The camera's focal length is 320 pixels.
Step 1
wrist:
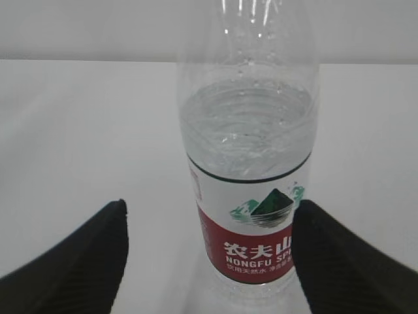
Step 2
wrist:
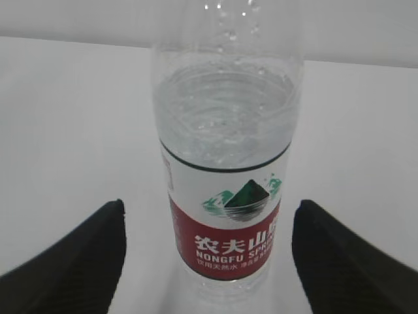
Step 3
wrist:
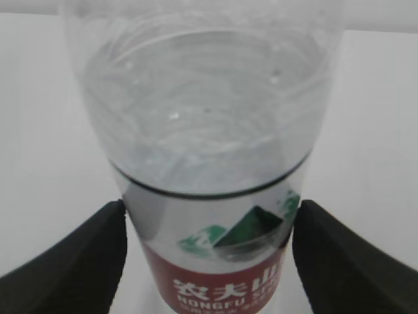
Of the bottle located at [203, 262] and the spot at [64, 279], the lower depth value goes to the spot at [64, 279].
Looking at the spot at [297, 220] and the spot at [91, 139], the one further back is the spot at [91, 139].
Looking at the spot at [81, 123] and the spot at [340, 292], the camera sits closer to the spot at [340, 292].
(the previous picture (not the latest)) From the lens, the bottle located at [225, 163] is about 129 millimeters away.
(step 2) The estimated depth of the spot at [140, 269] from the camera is 228 millimeters.
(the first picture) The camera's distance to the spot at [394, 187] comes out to 280 millimeters.
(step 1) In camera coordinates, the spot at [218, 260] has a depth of 194 millimeters.
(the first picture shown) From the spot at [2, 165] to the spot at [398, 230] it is 396 millimeters.
